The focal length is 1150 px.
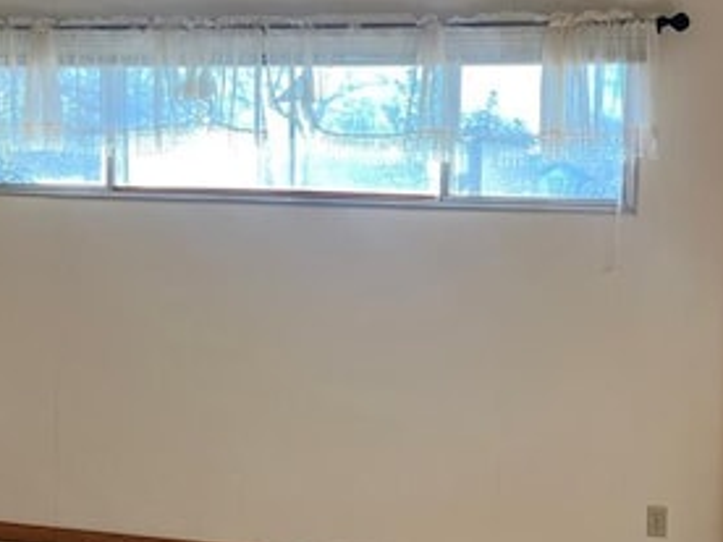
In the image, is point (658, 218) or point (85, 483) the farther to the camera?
point (85, 483)

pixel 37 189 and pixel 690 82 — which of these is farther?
pixel 37 189

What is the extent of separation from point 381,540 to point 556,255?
124 centimetres

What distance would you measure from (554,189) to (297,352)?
1.12m

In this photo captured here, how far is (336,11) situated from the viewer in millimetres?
4132

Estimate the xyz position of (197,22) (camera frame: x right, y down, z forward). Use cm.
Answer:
(-60, -91, 421)

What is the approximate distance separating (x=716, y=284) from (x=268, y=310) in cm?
161

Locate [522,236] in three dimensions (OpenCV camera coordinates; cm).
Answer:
(56, -12, 398)

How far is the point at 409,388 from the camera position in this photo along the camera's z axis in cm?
415

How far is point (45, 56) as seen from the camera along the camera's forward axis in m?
4.37

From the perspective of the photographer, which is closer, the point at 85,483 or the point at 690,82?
the point at 690,82

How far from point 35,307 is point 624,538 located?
2.40 m

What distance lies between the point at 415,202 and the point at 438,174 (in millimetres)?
132

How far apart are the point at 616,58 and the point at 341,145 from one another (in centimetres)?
102

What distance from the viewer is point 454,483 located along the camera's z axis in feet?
13.6

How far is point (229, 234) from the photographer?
4301 millimetres

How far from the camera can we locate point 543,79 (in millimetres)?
3860

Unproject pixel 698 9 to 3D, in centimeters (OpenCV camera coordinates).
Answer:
(112, -87, 379)

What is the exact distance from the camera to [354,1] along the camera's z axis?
4114mm

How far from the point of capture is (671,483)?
3.93 meters

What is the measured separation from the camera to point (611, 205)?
154 inches
